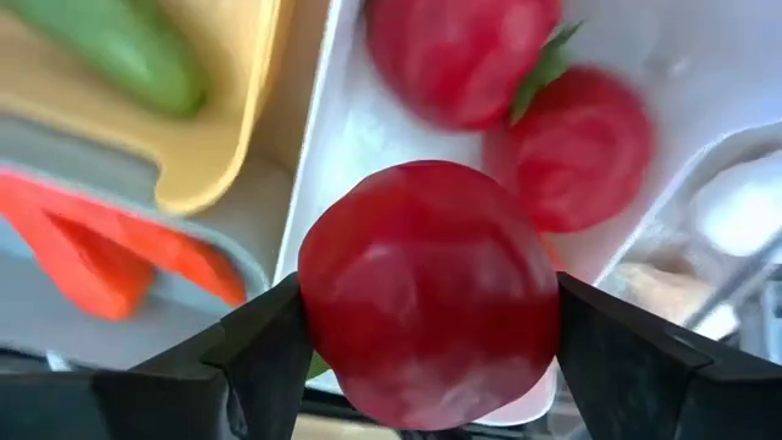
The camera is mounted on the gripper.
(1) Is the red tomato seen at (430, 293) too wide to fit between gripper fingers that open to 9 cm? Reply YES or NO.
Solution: NO
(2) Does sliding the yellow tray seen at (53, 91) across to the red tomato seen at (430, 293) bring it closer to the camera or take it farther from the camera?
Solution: closer
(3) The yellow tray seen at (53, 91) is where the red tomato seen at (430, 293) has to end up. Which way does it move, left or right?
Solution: left
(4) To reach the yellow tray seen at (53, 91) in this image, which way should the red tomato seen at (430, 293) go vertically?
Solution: up
